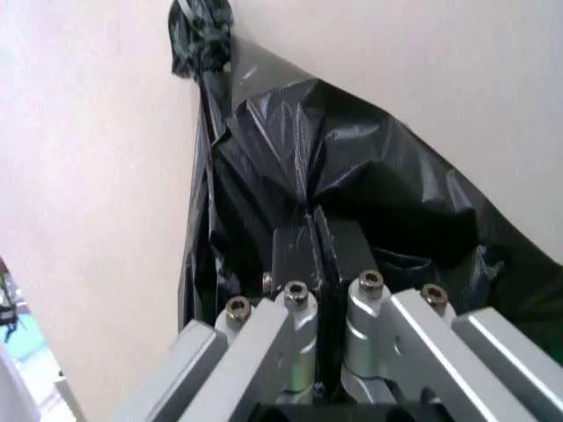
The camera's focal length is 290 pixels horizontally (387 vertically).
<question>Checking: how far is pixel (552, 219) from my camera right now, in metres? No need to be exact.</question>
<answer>0.23 metres</answer>
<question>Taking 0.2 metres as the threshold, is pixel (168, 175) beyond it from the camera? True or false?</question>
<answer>true</answer>
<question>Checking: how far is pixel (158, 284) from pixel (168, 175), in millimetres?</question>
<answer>129 millimetres</answer>
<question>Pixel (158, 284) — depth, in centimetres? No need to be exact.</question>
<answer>41 centimetres</answer>
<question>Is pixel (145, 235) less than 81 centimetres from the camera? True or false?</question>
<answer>true</answer>
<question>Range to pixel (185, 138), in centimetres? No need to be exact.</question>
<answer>33 centimetres</answer>
